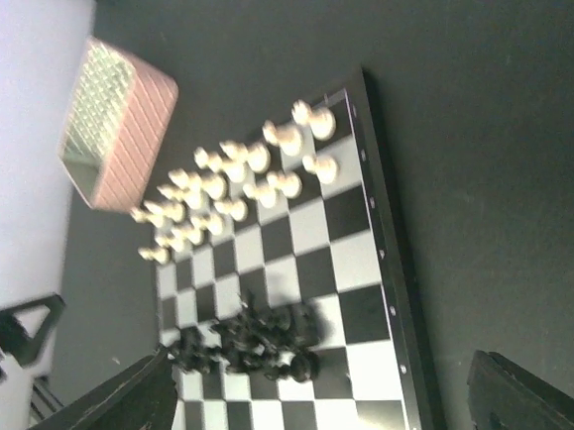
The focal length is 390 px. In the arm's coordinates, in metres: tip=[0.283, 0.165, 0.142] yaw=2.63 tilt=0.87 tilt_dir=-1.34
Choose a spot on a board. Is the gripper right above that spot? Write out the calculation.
Board: pixel (321, 250)
Going straight down, the gripper lands at: (487, 333)
Error right in the picture ≈ -0.097 m
Error up in the picture ≈ 0.050 m
Picture right, in the arm's axes = (cos(yaw), sin(yaw)) = (cos(2.63), sin(2.63)) = (-0.872, 0.490)
Picture up, in the arm's axes = (-sin(yaw), cos(yaw)) = (-0.490, -0.872)
Move = error right * picture right + error up * picture up = -0.097 * (-0.872, 0.490) + 0.050 * (-0.490, -0.872) = (0.060, -0.091) m
New position = tip + move = (0.283, 0.165) + (0.060, -0.091) = (0.343, 0.074) m
Length of the move = sqrt(0.060^2 + (-0.091)^2) = 0.109 m
Lined up (within 0.02 m)? 0.109 >= 0.02, so no
